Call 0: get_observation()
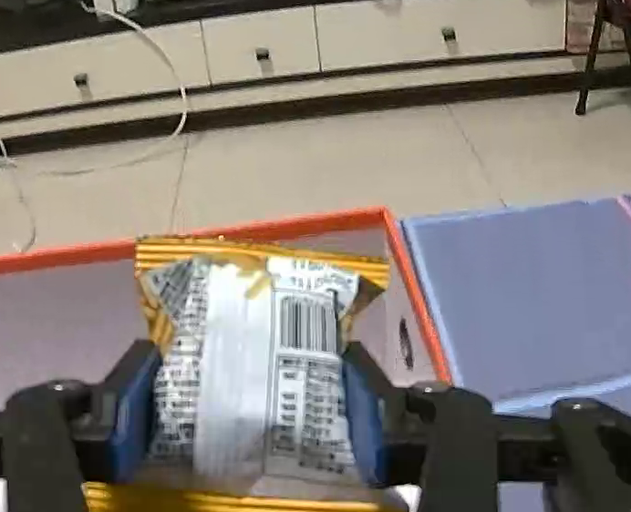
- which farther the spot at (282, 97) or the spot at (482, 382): The spot at (282, 97)
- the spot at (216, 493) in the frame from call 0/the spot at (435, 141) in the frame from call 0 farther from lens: The spot at (435, 141) in the frame from call 0
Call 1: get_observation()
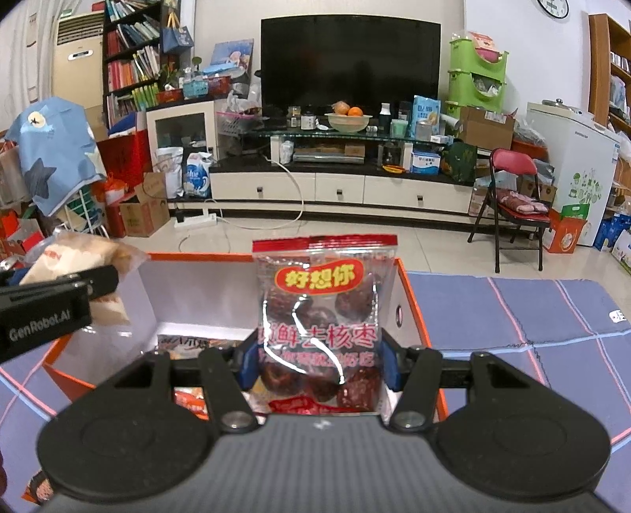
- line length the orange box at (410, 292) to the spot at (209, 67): 2.0 m
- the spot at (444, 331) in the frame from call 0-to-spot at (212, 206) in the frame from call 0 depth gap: 0.9 m
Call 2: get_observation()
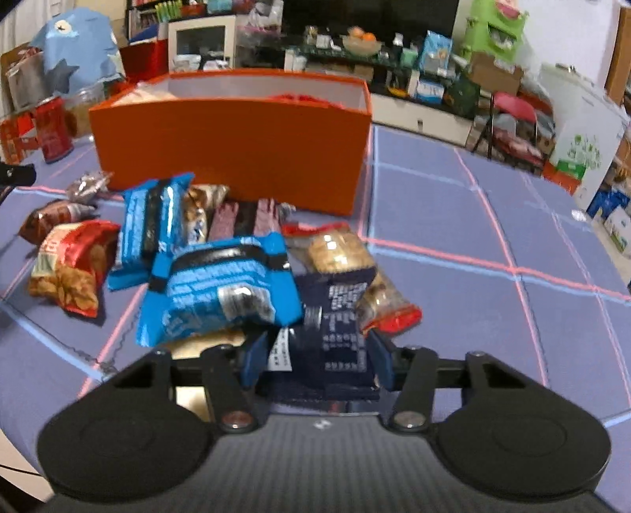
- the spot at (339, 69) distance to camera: 1.3 m
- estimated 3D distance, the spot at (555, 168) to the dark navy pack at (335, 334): 1.8 m
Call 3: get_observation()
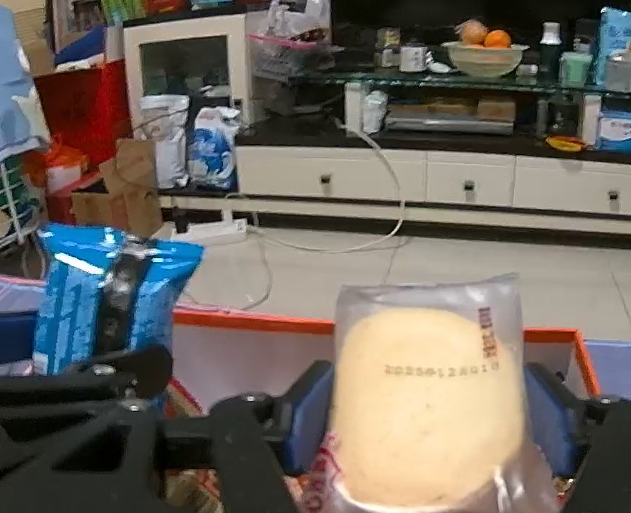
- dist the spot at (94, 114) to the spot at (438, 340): 1.8 m
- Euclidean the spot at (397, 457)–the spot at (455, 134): 1.4 m
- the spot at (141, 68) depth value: 1.7 m
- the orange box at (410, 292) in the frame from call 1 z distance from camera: 0.2 m
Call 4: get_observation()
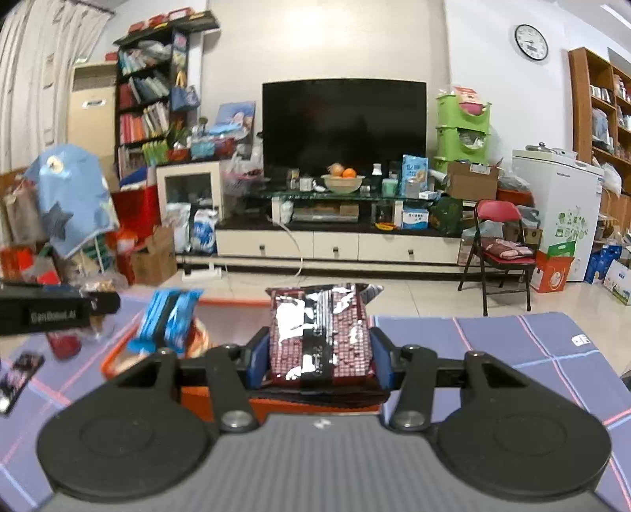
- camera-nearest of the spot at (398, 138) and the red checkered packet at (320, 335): The red checkered packet at (320, 335)
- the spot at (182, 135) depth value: 1.7 m
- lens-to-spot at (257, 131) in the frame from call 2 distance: 0.2 m
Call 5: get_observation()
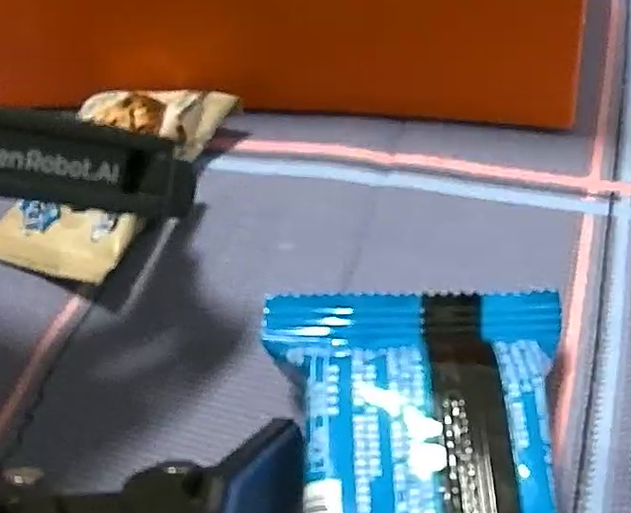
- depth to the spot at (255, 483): 0.1 m
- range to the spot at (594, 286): 0.2 m
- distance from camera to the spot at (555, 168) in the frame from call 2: 1.2 m
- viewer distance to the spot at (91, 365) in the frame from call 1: 0.2 m
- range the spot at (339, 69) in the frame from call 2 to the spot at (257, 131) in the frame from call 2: 1.5 m
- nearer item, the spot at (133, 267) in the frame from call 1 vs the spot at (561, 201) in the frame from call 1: The spot at (133, 267) in the frame from call 1
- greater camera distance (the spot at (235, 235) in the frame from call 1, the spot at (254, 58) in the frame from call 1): The spot at (254, 58) in the frame from call 1
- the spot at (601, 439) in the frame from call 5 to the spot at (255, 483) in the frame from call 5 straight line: 0.1 m
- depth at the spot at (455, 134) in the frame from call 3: 1.5 m
